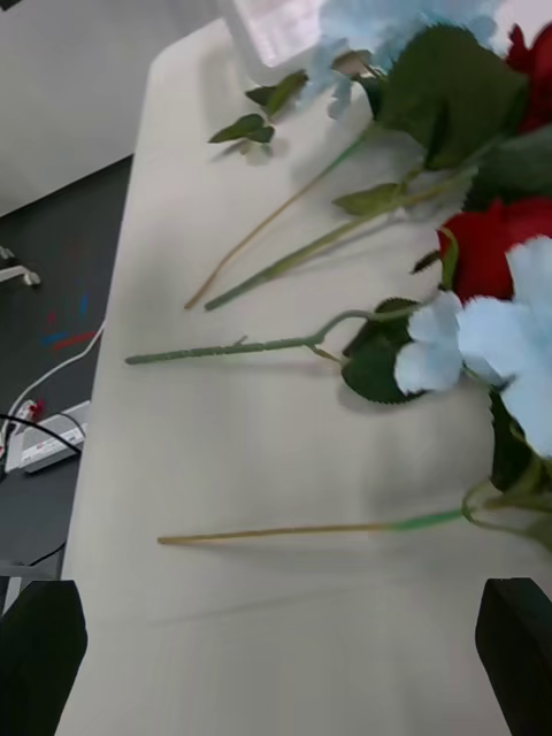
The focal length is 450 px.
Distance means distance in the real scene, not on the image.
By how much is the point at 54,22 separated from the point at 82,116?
0.39 meters

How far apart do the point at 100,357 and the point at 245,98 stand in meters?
0.38

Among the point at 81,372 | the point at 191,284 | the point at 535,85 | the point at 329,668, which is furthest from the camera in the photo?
the point at 81,372

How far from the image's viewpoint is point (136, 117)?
7.287ft

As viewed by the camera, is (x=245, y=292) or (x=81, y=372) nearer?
(x=245, y=292)

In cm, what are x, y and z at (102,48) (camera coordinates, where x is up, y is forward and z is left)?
(140.8, 195.9, 73.4)

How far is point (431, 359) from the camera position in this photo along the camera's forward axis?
7.16 inches

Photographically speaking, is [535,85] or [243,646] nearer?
[243,646]

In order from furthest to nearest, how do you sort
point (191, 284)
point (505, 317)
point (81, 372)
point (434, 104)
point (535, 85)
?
point (81, 372) > point (191, 284) > point (434, 104) > point (535, 85) > point (505, 317)

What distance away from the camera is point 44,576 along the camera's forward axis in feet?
1.72

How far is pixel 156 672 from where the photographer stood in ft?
0.76

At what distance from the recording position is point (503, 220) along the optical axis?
22.0cm

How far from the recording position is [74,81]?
80.96 inches

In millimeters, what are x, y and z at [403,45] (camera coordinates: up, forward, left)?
(224, 308, -91)

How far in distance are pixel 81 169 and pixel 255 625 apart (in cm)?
270.6

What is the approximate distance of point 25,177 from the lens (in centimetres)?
242.7

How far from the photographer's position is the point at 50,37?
1.90m

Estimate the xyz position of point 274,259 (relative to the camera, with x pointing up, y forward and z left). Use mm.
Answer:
(90, 368, -3)

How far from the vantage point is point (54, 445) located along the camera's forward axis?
4.426 feet

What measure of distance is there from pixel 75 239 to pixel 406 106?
7.024 ft

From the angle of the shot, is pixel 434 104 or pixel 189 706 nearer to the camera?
pixel 189 706

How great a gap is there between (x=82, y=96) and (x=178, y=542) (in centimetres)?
246.0

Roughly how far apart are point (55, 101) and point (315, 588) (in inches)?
100.95
